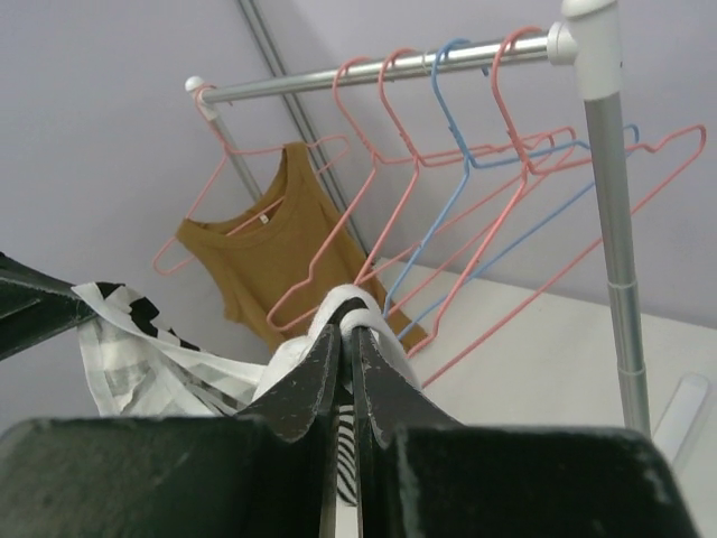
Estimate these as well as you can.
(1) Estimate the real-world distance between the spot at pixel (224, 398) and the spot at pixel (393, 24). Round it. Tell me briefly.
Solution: Around 63 centimeters, point to point.
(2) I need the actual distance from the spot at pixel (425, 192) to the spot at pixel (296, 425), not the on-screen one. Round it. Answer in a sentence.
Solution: My estimate is 86 centimeters.
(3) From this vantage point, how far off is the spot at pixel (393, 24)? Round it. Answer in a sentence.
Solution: I'd say 68 centimeters.
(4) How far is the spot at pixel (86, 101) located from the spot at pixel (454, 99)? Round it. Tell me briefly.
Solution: 58 centimeters
